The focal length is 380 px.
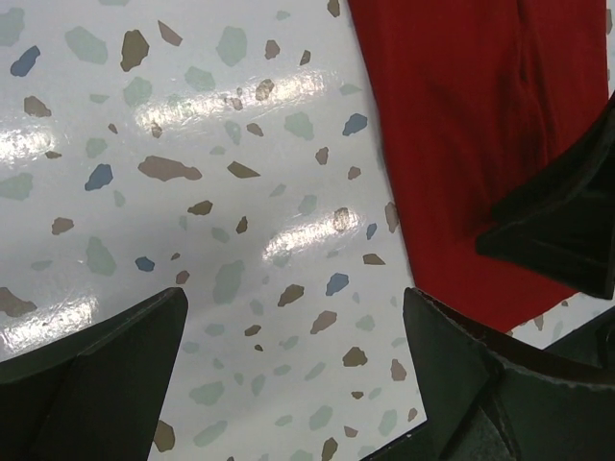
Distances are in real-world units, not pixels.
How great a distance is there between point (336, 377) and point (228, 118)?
0.18m

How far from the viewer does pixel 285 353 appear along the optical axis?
9.39 inches

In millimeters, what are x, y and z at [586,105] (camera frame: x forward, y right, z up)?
(312, 230, 108)

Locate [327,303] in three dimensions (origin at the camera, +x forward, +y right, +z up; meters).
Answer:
(0.245, 0.009, -0.045)

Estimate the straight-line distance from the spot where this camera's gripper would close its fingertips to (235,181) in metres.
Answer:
0.09

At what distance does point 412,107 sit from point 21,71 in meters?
0.21

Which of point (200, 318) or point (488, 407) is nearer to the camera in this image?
point (488, 407)

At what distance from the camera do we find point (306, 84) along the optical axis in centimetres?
22.0

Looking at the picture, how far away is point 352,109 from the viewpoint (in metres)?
0.23

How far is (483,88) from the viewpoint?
265mm

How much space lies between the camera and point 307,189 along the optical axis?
0.23 metres

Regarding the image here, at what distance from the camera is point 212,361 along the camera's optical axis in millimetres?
220

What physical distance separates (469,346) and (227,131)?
0.17 metres

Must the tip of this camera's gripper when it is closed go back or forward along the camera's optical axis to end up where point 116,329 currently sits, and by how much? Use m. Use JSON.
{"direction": "back", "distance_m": 0.051}

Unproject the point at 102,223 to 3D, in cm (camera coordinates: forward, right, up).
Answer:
(18.8, -10.7, 0.5)

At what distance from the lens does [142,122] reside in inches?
7.45

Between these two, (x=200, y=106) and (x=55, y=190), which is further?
(x=200, y=106)

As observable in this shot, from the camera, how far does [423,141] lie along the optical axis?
0.25 meters

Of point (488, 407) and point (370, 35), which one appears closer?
point (488, 407)

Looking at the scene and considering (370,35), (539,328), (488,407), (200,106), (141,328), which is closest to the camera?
(488,407)

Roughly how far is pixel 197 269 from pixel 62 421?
5.45 inches

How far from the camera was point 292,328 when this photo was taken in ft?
0.78

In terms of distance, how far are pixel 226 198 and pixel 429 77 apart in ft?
0.51

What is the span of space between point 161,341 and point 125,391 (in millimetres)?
25

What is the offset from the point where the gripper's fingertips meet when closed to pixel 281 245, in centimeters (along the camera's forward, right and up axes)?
(7.9, -1.2, 1.7)

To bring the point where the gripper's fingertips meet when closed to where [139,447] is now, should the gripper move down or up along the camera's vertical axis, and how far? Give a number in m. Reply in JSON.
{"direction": "down", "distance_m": 0.037}

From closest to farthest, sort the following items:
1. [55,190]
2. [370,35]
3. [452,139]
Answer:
1. [55,190]
2. [370,35]
3. [452,139]
